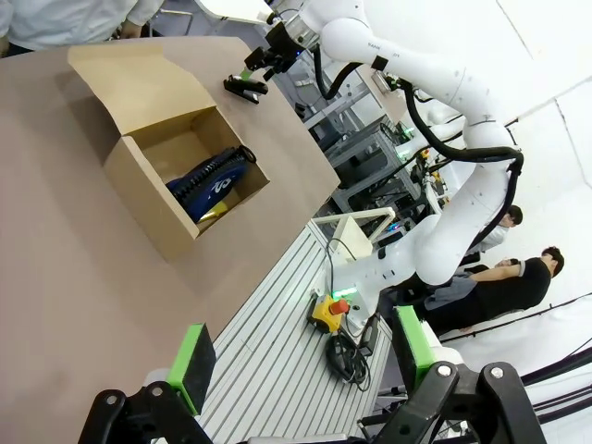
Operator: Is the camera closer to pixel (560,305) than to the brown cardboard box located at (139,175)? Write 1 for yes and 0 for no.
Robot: 0
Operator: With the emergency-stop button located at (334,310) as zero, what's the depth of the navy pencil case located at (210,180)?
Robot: Approximately -390 mm
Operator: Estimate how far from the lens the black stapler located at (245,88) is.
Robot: Approximately 814 mm
